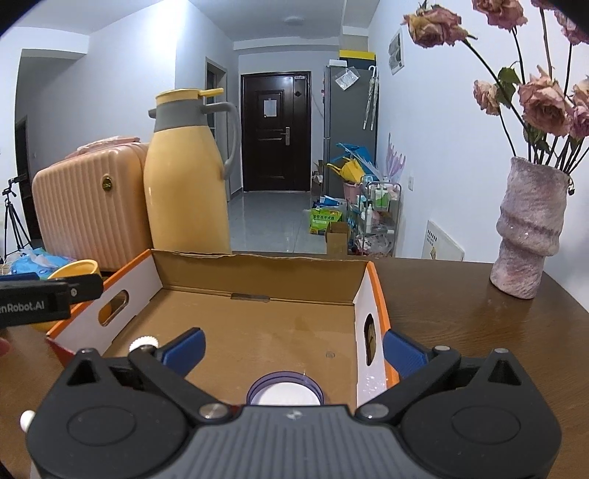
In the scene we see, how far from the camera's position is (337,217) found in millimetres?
2620

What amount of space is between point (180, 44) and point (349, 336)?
3.031m

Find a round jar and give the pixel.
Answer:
(285, 390)

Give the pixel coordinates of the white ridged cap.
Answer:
(144, 342)

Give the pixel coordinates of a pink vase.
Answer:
(530, 235)

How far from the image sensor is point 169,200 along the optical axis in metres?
0.373

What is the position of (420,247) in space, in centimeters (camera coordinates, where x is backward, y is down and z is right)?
(-145.2, -10.7, 71.2)

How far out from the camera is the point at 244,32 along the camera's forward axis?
289.9 centimetres

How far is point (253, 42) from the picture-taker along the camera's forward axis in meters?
3.228

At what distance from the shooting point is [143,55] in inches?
71.98

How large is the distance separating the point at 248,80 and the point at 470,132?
4141 mm

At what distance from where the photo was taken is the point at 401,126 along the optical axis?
5.594 ft

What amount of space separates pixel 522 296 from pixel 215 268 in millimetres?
520

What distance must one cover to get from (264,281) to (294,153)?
4.257 m

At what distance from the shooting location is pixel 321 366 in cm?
27.3

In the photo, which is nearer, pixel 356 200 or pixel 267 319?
pixel 267 319

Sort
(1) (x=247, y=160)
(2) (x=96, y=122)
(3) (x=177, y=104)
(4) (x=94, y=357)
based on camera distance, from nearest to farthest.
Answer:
(4) (x=94, y=357) < (3) (x=177, y=104) < (2) (x=96, y=122) < (1) (x=247, y=160)

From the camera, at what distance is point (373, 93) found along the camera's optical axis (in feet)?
7.589

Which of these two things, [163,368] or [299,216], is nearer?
[163,368]

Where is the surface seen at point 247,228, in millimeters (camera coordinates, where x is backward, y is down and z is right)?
(-3059, -420, -539)
